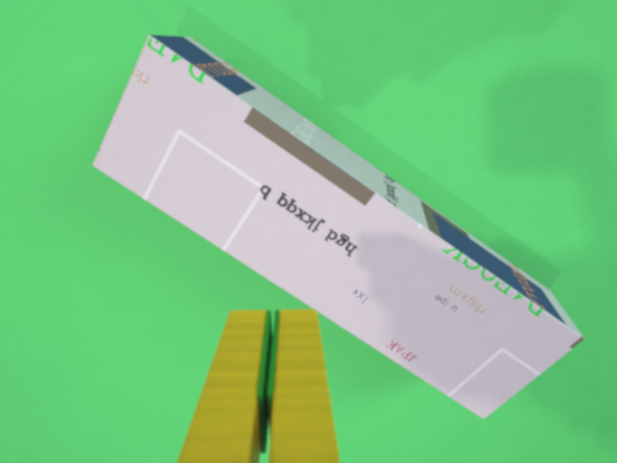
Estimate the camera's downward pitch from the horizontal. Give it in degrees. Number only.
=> 66
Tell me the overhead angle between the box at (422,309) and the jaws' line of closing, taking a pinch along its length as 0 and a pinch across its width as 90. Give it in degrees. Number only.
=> 34
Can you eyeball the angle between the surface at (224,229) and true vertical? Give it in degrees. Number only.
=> 90
